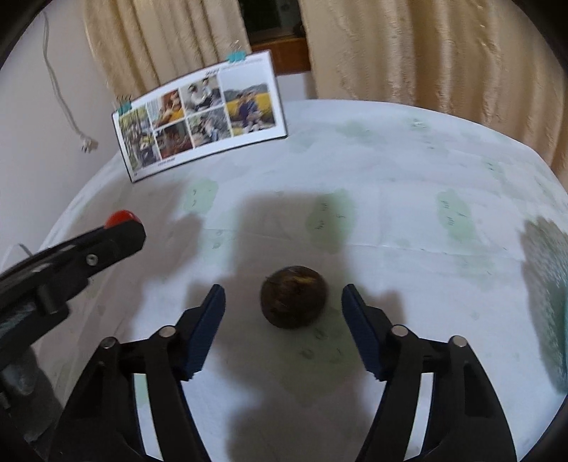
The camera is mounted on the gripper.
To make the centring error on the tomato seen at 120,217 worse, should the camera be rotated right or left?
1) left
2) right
2) right
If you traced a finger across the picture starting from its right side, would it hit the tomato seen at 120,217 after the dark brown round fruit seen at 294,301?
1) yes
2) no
1) yes
